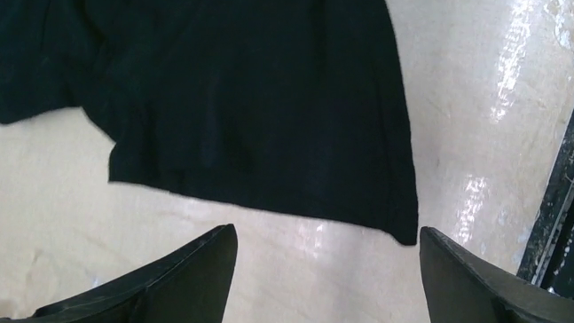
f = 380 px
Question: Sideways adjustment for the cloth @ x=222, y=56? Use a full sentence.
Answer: The left/right gap between the gripper fingers and the cloth @ x=222, y=56 measures 5.9 cm to the left.

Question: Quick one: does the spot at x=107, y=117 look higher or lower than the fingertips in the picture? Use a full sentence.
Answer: The spot at x=107, y=117 is higher in the picture.

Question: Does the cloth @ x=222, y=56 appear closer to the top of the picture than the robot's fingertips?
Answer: Yes.

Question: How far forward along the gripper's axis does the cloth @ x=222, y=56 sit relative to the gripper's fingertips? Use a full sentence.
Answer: To be level with the cloth @ x=222, y=56, the gripper must still advance 10.3 cm.

